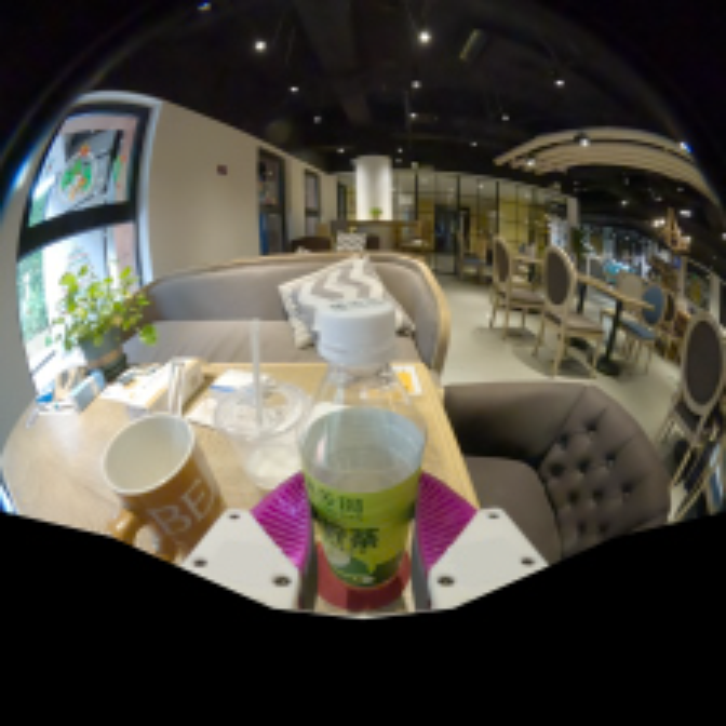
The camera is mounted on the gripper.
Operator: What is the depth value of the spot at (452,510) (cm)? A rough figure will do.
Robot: Approximately 10 centimetres
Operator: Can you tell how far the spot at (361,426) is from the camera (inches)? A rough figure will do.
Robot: Approximately 4 inches
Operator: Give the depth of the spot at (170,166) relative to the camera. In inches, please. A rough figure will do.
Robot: Approximately 53 inches
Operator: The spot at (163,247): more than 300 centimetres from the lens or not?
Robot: Nope
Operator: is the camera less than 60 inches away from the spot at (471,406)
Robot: Yep
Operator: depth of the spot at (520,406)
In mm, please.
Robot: Approximately 595 millimetres
